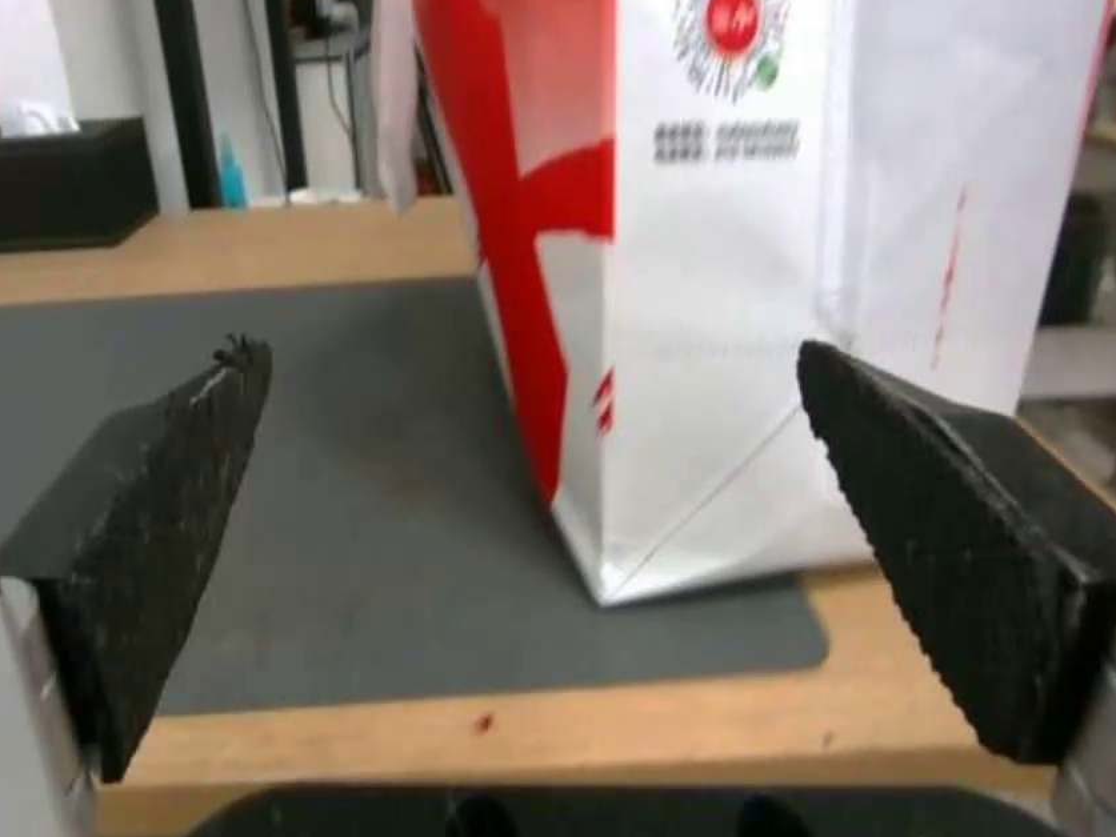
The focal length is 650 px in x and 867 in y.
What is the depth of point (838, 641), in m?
0.295
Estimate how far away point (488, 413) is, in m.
0.441
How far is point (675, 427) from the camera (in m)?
0.286
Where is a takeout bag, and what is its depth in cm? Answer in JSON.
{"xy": [756, 117], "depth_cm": 25.5}
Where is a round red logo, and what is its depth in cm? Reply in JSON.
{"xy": [735, 7], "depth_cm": 24.7}
